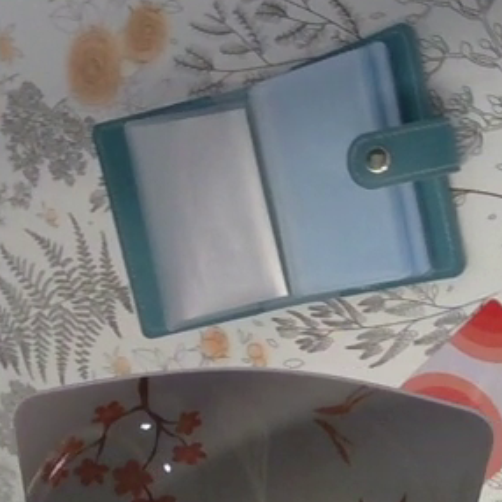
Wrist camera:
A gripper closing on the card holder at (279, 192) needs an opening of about 9.9cm.
